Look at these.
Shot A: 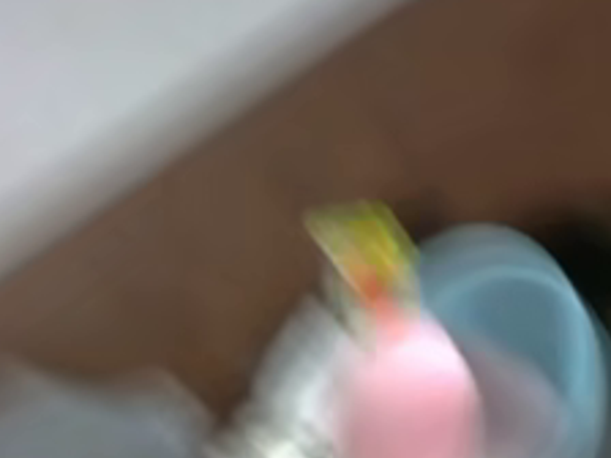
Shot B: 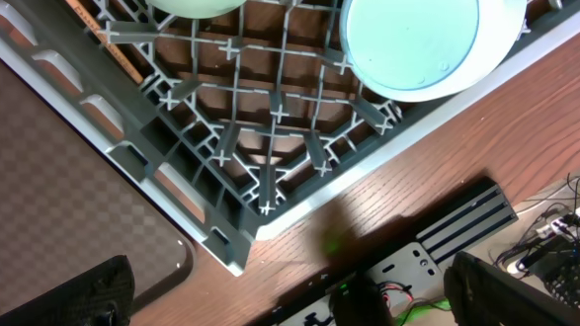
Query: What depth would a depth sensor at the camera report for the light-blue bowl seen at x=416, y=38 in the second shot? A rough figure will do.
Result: Roughly 20 centimetres
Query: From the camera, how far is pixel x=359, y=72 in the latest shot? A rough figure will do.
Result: Roughly 23 centimetres
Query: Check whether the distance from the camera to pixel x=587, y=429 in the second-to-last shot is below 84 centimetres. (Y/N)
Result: Y
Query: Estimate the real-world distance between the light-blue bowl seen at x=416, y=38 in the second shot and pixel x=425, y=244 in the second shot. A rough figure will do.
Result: Roughly 24 centimetres
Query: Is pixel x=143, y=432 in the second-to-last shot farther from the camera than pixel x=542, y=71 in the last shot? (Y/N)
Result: Y
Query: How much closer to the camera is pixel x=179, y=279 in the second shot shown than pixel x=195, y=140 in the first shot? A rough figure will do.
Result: 29 centimetres
